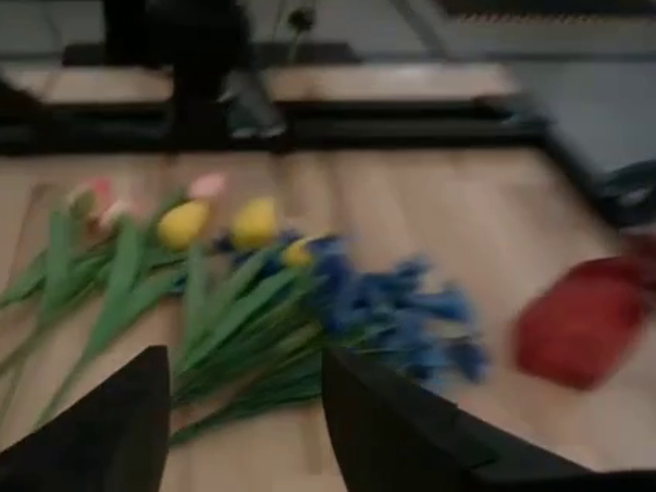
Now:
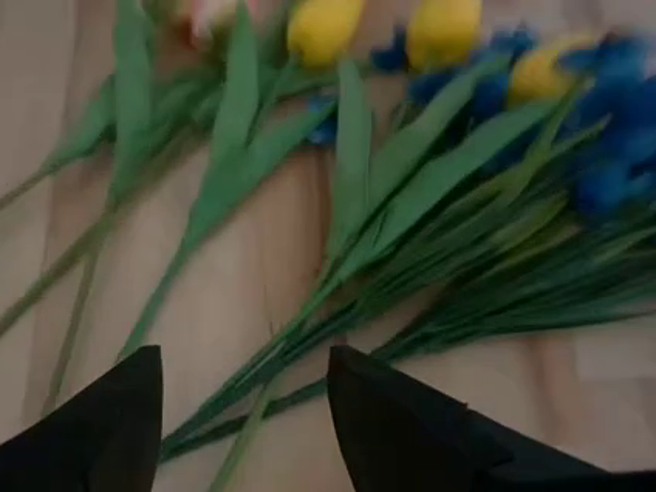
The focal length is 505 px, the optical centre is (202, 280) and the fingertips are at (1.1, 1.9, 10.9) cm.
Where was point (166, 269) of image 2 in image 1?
[73, 369]
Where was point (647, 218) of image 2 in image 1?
[358, 332]
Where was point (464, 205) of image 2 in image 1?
[256, 325]
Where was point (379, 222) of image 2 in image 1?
[211, 334]
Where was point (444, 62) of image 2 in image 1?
[253, 247]
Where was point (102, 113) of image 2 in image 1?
[37, 272]
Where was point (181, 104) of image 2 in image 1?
[89, 268]
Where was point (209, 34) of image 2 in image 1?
[110, 226]
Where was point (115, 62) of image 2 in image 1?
[46, 243]
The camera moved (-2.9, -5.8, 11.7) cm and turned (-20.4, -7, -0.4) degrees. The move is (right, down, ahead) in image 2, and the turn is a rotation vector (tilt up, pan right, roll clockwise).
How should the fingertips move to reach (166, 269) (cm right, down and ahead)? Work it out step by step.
Same point in image 1: (73, 369)
Lens distortion: small
Without the rotation = (73, 369) rotated by (20.4, 7, 0.4) degrees = (138, 186)
Shift in y = 186 - 269 = -83 px
Pixels from centre = 186 - 280 = -94 px
Depth = (focal length * move down - pixels from centre * move ahead) / shift = (505 * (-5.8) - (-94) * 11.7) / (-83) = (-2929 - (-1099.8)) / (-83) = -1829.2 / (-83) = 22.0 cm
Right of the camera = (x - centre x) * depth / focal length = (166 - 202) * 22.0 / 505 = -1.6 cm
Down from the camera = (y - centre y) * depth / focal length = (269 - 280) * 22.0 / 505 = -0.5 cm
From the fingertips = (right, down, depth) - fingertips = (-1.6, -0.5, 22.0) - (1.1, 1.9, 10.9) = (-2.7, -2.4, 11.1) cm
Between the fingers? no
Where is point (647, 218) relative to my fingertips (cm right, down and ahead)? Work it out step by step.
Same point in image 1: (358, 332)
Lens distortion: small
Without the rotation = (358, 332) rotated by (20.4, 7, 0.4) degrees = (435, 148)
Shift in x = 435 - 647 = -212 px
Pixels from centre = 435 - 202 = 233 px
Depth = (focal length * move right - pixels from centre * move ahead) / shift = (505 * (-2.9) - 233 * 11.7) / (-212) = (-1464.5 - 2726.1) / (-212) = -4190.6 / (-212) = 19.8 cm
Right of the camera: about 17.7 cm
Down from the camera: about -2.4 cm
From the fingertips = (right, down, depth) - fingertips = (17.7, -2.4, 19.8) - (1.1, 1.9, 10.9) = (16.6, -4.3, 8.9) cm
Between the fingers? no
